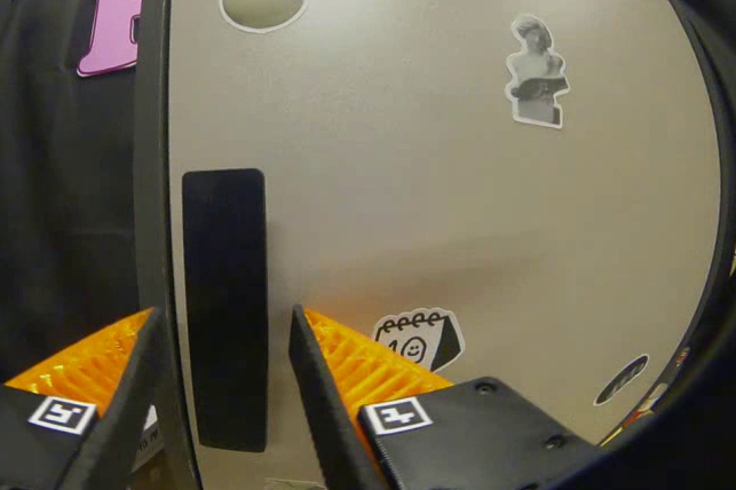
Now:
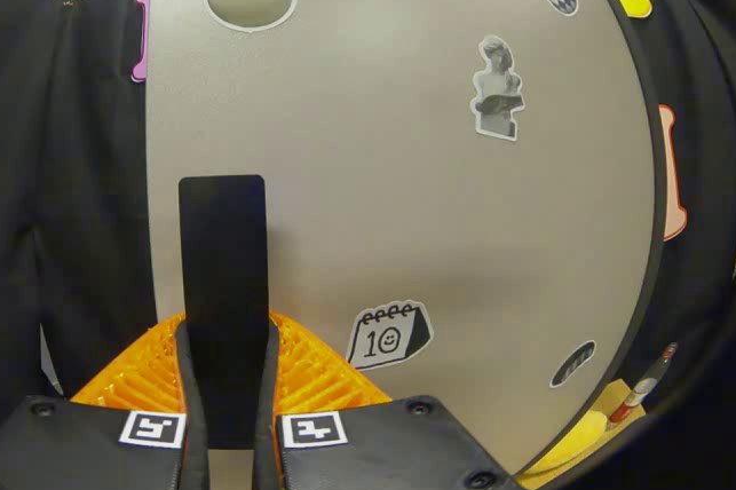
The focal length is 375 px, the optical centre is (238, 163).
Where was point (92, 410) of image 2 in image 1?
on the gripper
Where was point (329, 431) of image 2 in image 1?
on the gripper
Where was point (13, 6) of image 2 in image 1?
out of view
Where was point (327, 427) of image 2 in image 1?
on the gripper
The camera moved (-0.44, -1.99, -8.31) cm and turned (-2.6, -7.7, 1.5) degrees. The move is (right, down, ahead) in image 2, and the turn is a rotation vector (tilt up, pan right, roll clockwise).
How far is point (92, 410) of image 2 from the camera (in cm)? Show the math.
In image 1: it moves with the camera, so can't triangulate
Depth ≈ 6.5 cm
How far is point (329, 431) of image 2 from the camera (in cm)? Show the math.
In image 1: it moves with the camera, so can't triangulate
Depth ≈ 6.0 cm
